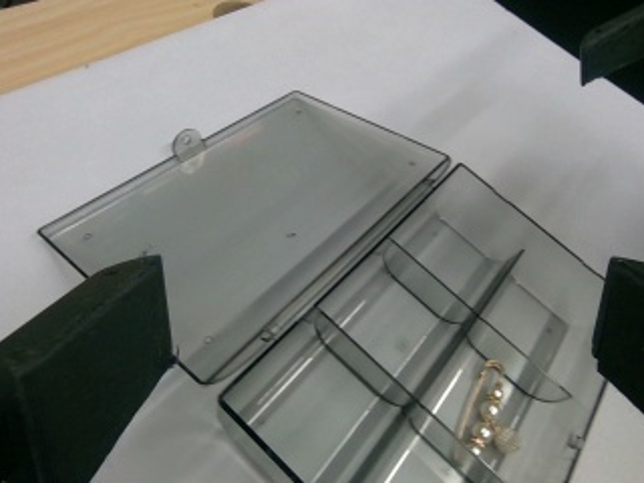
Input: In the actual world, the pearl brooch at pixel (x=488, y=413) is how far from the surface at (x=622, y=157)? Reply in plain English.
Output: About 28.1 centimetres, straight-line.
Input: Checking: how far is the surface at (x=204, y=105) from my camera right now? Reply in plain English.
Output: That's 28.8 centimetres.
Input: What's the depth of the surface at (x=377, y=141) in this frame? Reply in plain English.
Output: Maybe 30.7 centimetres.
